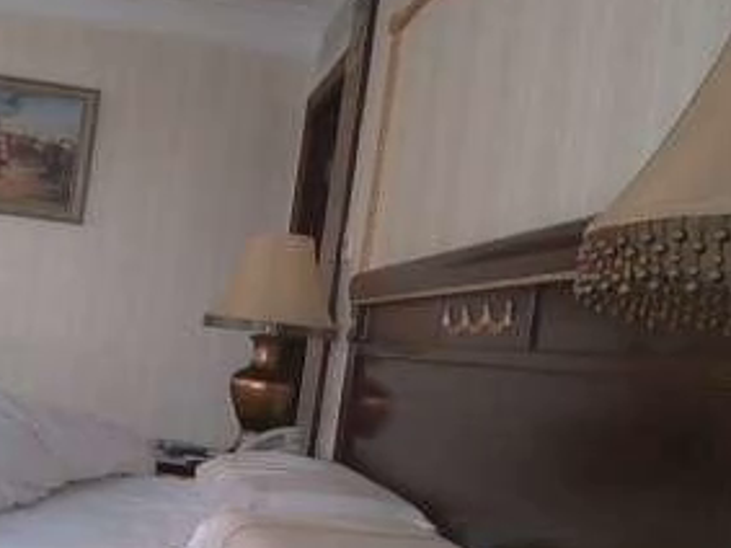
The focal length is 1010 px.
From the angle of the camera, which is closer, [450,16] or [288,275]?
[450,16]

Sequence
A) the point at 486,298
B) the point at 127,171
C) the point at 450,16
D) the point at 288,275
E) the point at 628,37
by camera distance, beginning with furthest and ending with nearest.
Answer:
the point at 127,171
the point at 288,275
the point at 450,16
the point at 486,298
the point at 628,37

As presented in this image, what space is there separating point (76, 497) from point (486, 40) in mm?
1340

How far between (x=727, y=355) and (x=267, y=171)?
360.9 centimetres

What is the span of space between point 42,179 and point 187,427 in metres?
1.290

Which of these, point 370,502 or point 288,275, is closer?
point 370,502

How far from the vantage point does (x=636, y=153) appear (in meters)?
1.554

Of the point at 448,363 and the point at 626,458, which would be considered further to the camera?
the point at 448,363

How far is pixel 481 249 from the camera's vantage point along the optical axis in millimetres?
1968

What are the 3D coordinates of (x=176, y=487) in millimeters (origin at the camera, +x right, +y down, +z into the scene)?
(-460, 523, 2414)

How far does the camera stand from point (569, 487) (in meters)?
1.492

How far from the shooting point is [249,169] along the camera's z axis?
4621mm

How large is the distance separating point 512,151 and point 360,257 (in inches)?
45.69

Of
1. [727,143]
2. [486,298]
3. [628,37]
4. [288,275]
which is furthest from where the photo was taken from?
[288,275]

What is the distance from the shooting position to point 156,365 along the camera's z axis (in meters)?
4.469

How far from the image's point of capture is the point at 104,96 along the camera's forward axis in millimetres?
4481

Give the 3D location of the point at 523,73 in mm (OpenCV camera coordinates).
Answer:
(296, -386, 2074)

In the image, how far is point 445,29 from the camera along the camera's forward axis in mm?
2657

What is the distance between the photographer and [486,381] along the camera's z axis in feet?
6.123

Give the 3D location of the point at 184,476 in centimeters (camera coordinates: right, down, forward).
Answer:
(-50.0, 56.4, 274.1)

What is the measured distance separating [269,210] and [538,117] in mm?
2781

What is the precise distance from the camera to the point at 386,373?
8.243 ft

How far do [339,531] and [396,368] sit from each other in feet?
3.034
